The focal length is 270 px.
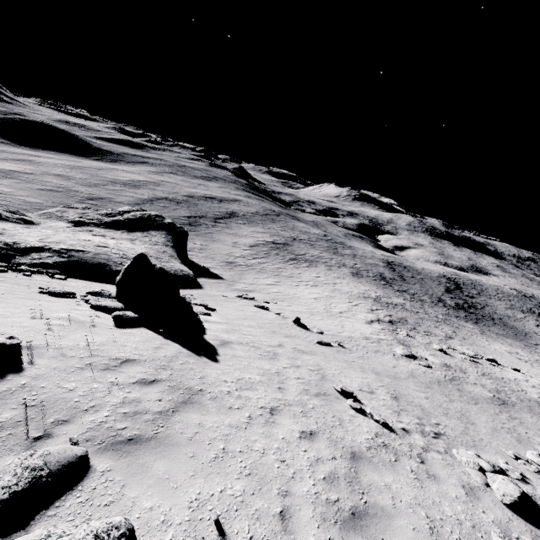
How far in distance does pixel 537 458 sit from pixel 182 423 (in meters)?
11.9

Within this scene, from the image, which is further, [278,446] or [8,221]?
[8,221]

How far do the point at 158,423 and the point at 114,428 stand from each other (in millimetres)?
772

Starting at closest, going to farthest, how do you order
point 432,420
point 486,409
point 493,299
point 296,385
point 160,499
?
point 160,499, point 296,385, point 432,420, point 486,409, point 493,299

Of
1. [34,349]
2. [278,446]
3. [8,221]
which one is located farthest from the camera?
[8,221]

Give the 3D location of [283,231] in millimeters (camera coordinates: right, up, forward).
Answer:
(3664, 10104, 71062)

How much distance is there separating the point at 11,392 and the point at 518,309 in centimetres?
8897

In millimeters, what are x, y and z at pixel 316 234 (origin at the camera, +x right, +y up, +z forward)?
(13485, 10083, 77750)

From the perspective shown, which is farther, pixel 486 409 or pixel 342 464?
pixel 486 409

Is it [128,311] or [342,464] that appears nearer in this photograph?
[342,464]

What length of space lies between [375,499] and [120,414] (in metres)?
5.19

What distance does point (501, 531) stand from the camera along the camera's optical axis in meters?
5.54

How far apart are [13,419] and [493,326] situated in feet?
208

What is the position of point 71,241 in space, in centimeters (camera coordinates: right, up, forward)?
(-1738, 247, 2361)

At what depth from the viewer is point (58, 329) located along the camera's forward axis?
7973mm

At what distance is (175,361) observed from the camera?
26.5 feet

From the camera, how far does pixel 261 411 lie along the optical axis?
6949 millimetres

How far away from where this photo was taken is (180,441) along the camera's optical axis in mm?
5078

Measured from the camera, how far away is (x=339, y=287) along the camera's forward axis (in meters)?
39.6

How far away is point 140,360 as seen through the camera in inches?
295

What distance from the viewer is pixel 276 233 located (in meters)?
67.6

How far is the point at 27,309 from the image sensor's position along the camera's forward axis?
9320 mm

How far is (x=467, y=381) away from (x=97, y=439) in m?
19.1
